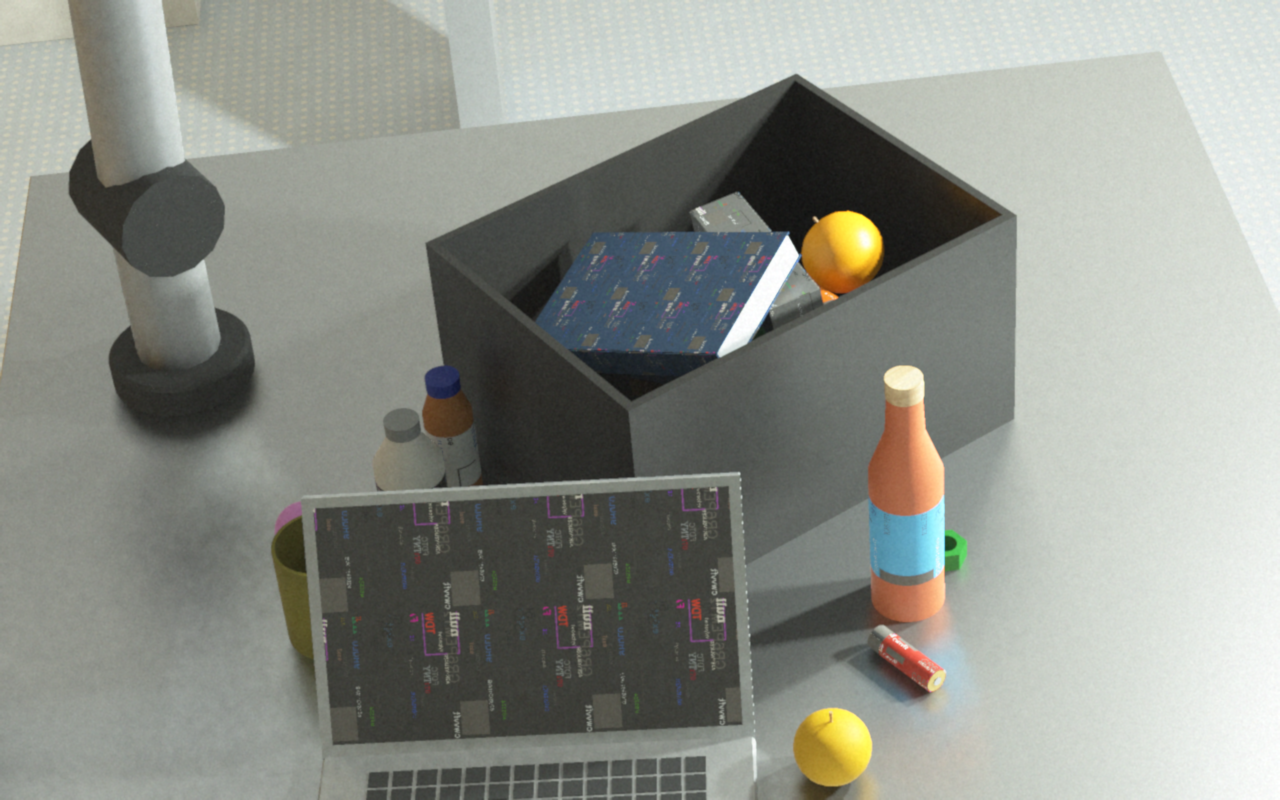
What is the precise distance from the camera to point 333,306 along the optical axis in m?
2.685

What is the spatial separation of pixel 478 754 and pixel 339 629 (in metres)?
0.146

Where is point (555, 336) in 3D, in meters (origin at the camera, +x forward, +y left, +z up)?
(2.365, 0.072, 0.054)

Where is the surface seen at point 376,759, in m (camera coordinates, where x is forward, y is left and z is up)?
(2.189, 0.207, -0.282)

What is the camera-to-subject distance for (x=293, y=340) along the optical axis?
104.20 inches

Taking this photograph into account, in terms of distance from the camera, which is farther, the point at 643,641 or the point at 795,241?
the point at 795,241

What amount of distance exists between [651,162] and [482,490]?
44.4cm

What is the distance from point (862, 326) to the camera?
229.1 cm

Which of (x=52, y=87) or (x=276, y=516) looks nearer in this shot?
(x=276, y=516)

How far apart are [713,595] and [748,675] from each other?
0.069 metres

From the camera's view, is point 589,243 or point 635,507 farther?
point 589,243

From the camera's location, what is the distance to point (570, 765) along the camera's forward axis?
216.7cm

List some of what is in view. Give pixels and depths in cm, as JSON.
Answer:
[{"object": "book", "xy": [666, 298], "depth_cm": 233.4}, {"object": "battery", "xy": [906, 658], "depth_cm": 222.4}]

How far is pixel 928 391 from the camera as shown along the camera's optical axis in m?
2.385

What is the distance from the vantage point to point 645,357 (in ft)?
7.544

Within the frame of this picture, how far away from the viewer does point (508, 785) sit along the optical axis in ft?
7.072

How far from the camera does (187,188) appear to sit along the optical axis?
244.5 centimetres
